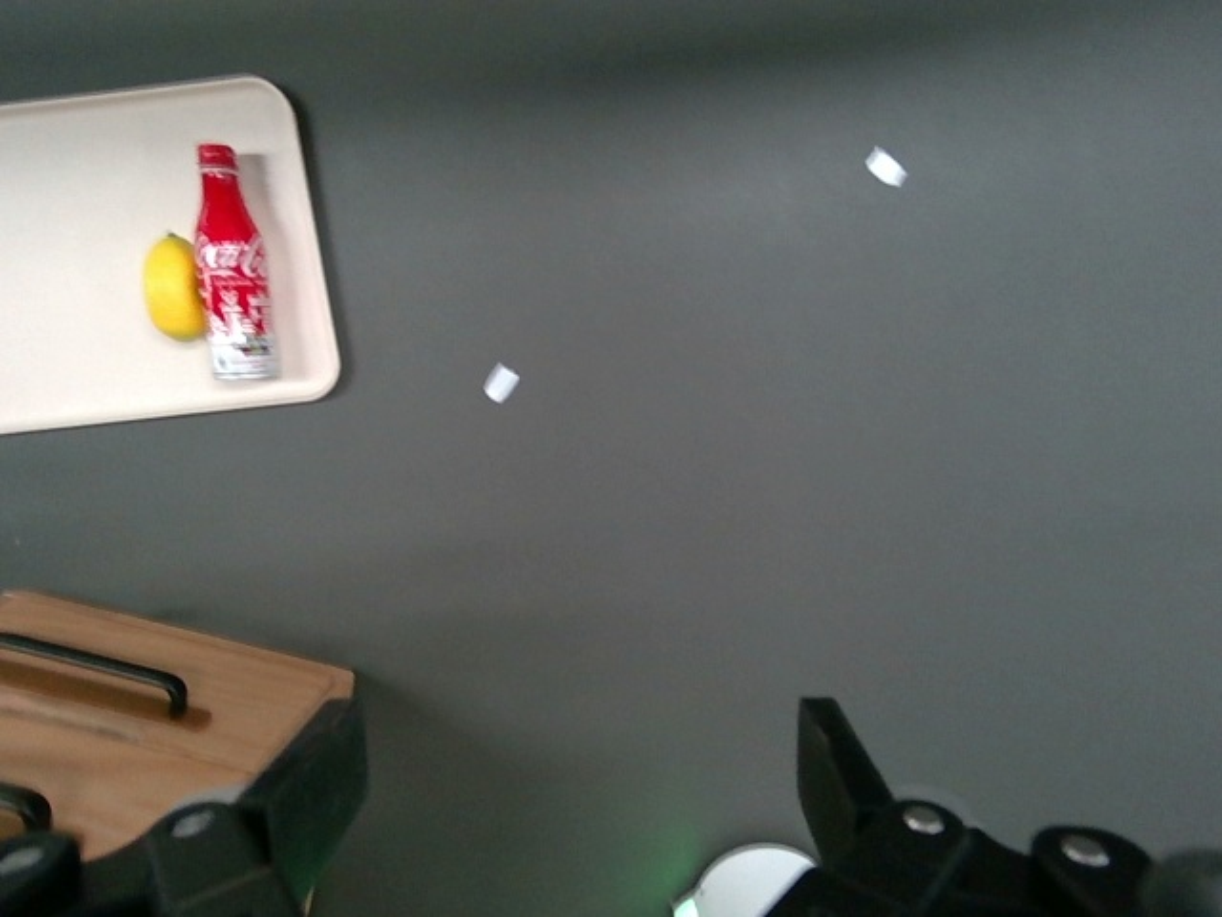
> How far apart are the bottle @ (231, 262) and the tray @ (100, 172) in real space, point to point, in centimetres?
15.8cm
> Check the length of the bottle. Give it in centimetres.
19.1cm
